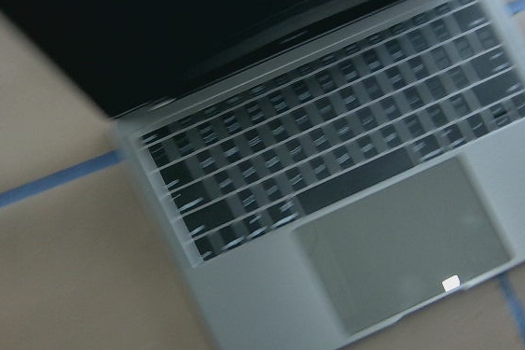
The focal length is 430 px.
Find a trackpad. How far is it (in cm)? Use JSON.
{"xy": [401, 246], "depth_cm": 31.4}
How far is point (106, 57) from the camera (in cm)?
24.6
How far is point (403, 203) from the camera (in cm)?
31.6
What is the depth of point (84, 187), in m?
0.316
